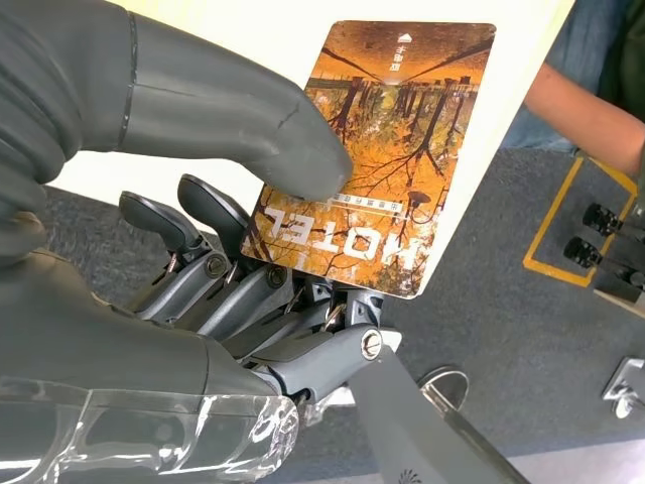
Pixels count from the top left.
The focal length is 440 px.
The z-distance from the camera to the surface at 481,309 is 6.0 feet.
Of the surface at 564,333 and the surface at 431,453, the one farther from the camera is the surface at 564,333.
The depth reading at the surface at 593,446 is 10.2 feet.
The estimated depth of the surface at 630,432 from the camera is 11.0 feet.
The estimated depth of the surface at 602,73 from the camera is 2.2 feet.
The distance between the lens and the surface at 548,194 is 5.7 feet.
